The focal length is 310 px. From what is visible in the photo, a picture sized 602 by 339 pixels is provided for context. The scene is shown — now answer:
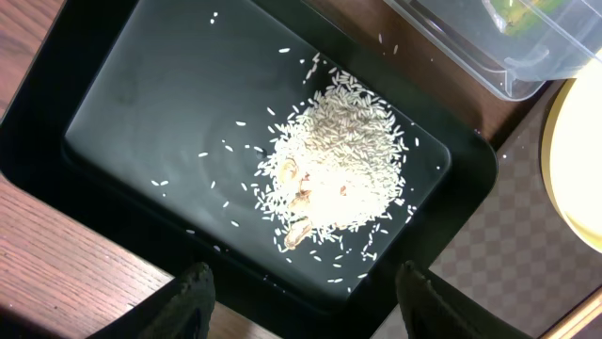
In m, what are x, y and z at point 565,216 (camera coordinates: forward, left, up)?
(0.232, -0.201, -0.035)

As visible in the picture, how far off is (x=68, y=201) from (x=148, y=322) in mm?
181

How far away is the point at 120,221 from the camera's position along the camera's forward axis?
0.210 meters

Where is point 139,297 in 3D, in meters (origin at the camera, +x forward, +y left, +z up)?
(0.245, 0.132, -0.103)

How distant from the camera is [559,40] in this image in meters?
0.194

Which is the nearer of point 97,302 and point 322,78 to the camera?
point 322,78

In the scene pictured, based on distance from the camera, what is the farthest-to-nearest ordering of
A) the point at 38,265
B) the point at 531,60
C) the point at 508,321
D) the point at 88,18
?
1. the point at 508,321
2. the point at 38,265
3. the point at 531,60
4. the point at 88,18

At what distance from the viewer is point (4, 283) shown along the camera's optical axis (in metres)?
0.237

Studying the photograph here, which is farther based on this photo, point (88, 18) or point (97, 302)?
point (97, 302)

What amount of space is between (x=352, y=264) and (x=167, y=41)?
0.212 metres

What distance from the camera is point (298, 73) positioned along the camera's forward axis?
8.39 inches

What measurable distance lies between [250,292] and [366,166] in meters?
0.127

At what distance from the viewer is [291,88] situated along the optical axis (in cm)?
21.5

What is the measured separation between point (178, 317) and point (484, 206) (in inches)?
9.36

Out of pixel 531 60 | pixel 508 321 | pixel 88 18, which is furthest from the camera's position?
pixel 508 321

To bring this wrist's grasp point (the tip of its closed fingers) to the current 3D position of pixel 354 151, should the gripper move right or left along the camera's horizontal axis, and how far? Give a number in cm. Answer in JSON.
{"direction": "right", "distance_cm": 3.7}

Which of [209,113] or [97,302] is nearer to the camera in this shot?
[209,113]

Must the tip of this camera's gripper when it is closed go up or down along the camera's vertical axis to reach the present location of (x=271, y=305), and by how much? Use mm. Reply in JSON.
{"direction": "down", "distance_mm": 69}

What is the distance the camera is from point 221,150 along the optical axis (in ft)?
0.725

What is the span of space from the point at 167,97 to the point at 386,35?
0.522 ft

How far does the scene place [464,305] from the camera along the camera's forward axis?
64mm

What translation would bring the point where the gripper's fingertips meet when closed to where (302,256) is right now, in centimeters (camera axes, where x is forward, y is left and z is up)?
(14.5, 0.0, -3.4)

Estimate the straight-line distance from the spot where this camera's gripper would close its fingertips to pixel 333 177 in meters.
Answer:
0.128

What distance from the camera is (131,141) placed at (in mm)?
218

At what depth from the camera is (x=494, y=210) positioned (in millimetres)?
240

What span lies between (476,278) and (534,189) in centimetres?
8.5

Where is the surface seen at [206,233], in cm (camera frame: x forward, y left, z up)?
(23.3, 7.4, -4.8)
